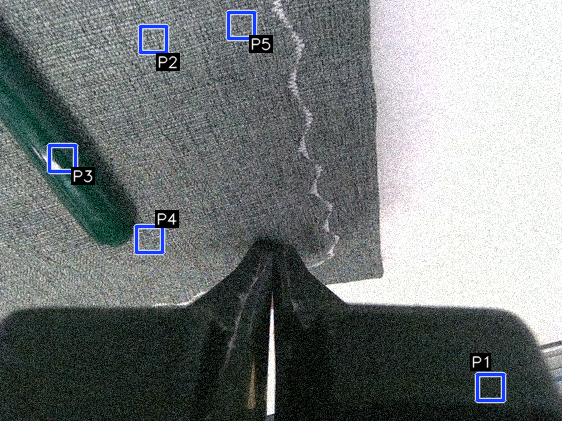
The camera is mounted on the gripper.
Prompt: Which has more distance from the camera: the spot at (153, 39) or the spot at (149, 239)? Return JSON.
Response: {"value": "spot at (149, 239)"}

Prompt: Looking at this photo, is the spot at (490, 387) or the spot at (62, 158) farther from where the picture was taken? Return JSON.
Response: {"value": "spot at (62, 158)"}

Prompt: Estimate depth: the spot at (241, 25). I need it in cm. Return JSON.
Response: {"value_cm": 9.2}

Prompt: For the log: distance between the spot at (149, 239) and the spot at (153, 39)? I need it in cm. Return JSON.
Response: {"value_cm": 7.5}

